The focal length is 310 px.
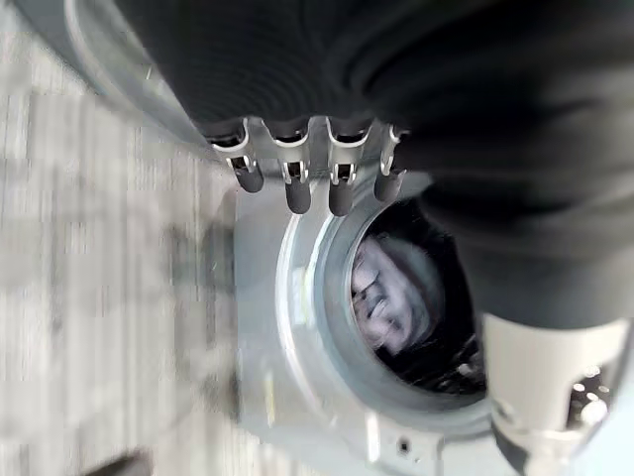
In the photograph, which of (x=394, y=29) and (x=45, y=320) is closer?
(x=394, y=29)

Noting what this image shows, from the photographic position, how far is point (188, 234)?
0.614m

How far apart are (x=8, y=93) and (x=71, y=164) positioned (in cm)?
12.9

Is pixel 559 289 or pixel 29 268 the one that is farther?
pixel 29 268

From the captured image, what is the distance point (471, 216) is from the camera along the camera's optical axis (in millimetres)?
68

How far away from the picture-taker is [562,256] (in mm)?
59

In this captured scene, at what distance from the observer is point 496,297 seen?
0.248ft

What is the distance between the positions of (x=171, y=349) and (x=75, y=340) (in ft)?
0.472

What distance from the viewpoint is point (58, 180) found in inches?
19.12

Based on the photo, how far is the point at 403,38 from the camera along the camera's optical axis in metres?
0.047

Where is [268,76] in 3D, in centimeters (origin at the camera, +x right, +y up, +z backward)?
(-1.2, 3.9, -6.8)

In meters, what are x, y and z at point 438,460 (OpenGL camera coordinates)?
(0.113, -0.203, -0.307)

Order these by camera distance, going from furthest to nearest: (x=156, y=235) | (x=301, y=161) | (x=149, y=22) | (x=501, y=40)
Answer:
(x=156, y=235), (x=301, y=161), (x=149, y=22), (x=501, y=40)

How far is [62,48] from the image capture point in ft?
0.908

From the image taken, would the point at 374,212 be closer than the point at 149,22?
No

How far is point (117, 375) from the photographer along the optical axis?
1.647ft

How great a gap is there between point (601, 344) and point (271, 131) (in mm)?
119

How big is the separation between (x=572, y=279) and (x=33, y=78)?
0.725 metres

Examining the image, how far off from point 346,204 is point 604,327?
5.83 inches

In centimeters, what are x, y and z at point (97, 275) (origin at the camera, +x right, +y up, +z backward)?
(-36.8, -3.0, -50.2)

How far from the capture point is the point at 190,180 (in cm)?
63.5

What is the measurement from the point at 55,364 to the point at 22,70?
460 millimetres

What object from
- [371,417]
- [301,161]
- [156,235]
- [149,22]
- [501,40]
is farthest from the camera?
[156,235]
